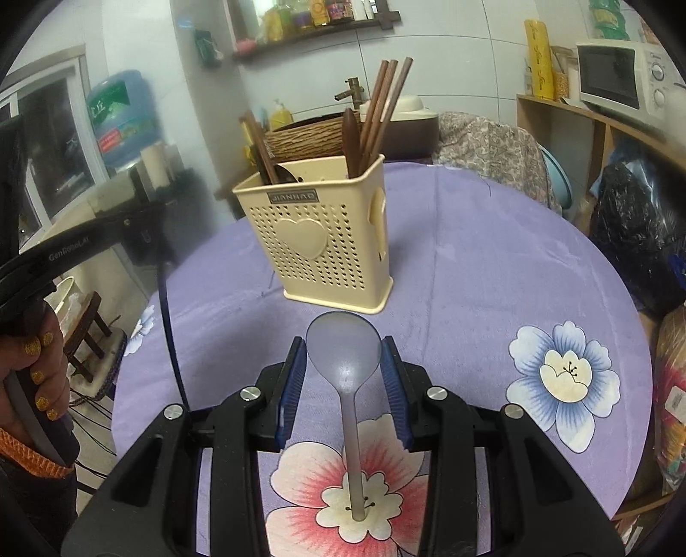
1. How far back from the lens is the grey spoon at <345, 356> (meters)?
About 0.125 meters from the camera.
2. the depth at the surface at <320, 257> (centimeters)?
25.9 centimeters or so.
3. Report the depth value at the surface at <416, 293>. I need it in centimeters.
Around 29.6 centimeters.
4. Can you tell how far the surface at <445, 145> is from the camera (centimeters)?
Roughly 71.1 centimeters from the viewpoint.
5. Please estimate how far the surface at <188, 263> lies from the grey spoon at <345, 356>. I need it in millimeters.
Looks like 475 millimeters.
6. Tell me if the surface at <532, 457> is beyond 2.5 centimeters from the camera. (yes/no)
yes
